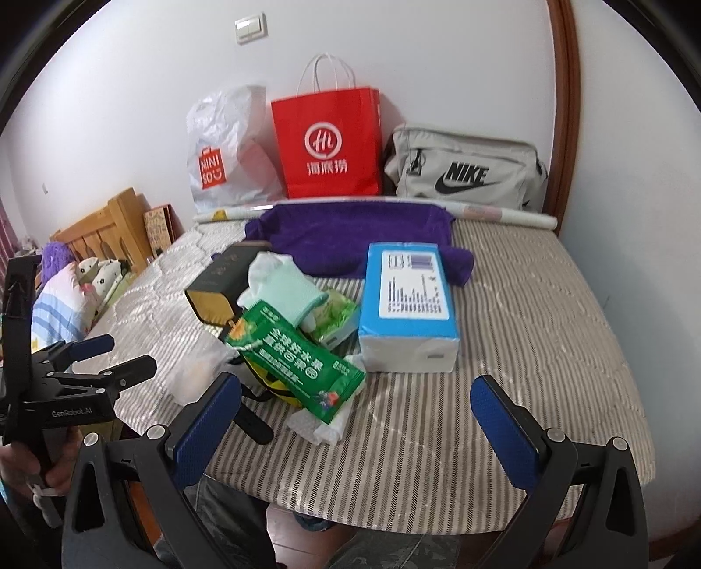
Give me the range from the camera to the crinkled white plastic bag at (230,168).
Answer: roughly 52.7 cm
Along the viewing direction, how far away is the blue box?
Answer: roughly 22.6 cm
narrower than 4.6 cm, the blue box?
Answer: no
